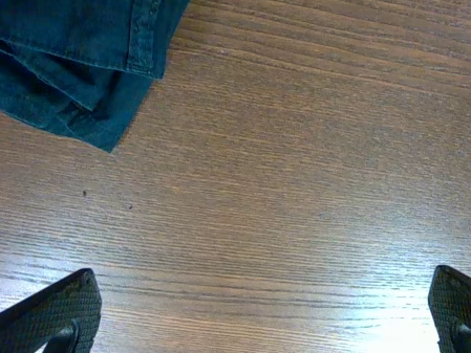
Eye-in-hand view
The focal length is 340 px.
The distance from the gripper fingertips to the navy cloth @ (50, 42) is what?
~15.2 cm

